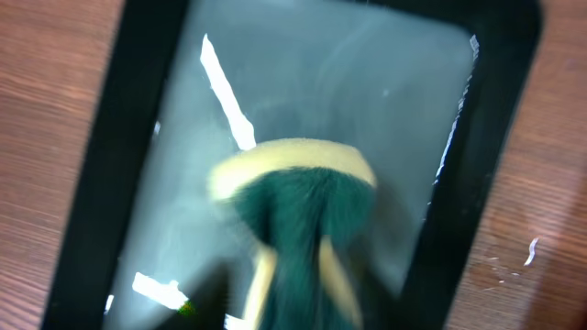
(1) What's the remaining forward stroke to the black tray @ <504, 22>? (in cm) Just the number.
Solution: 8.1
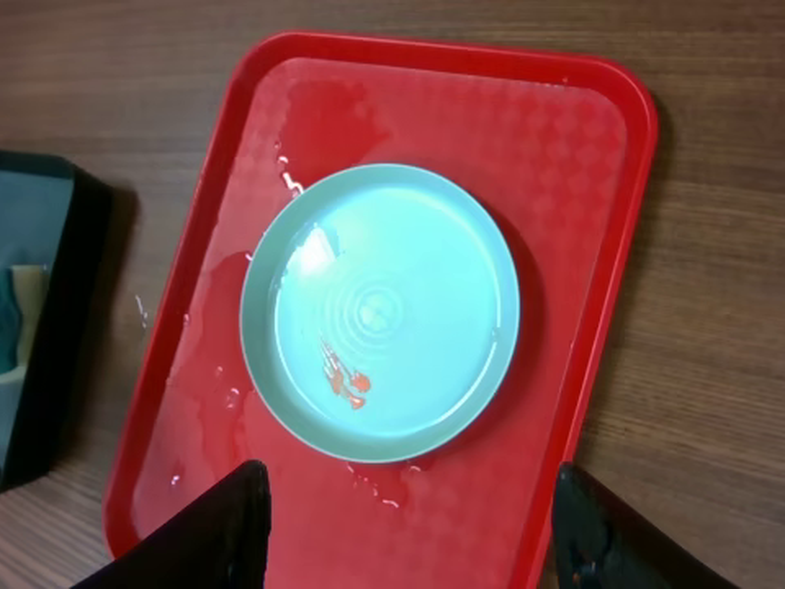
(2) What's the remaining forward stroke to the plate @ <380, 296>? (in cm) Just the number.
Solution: 24.1
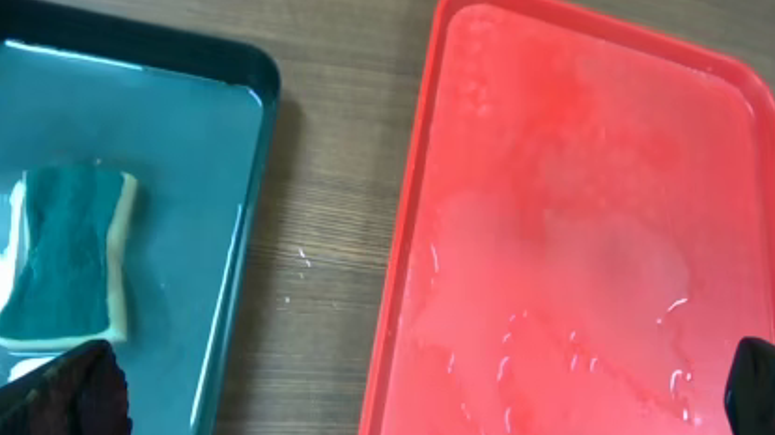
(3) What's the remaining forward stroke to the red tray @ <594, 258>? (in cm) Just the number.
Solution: 26.8
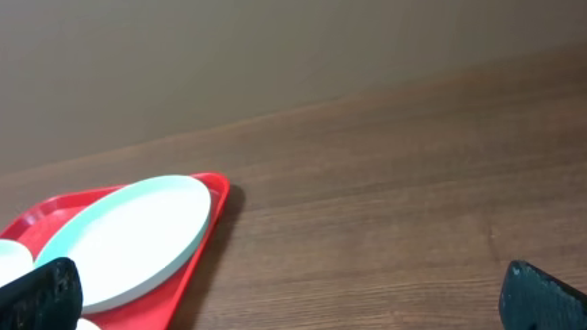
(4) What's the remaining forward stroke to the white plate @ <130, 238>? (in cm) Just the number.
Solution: 28.9
